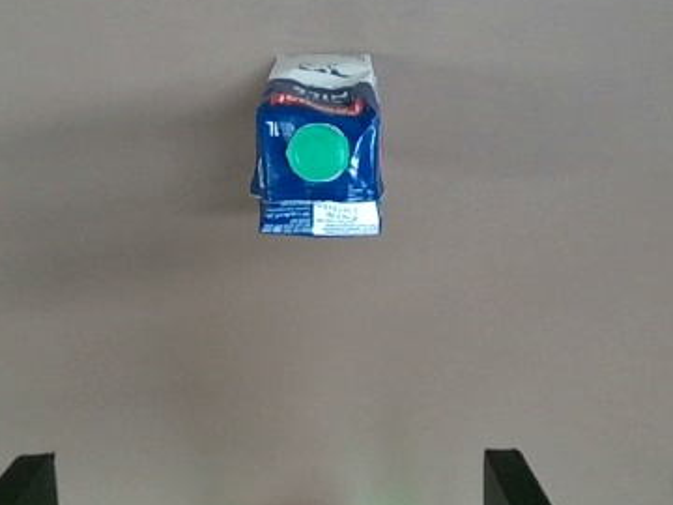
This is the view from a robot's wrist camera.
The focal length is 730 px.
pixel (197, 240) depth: 622 millimeters
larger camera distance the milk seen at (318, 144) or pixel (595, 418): pixel (595, 418)
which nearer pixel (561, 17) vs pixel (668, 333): pixel (561, 17)
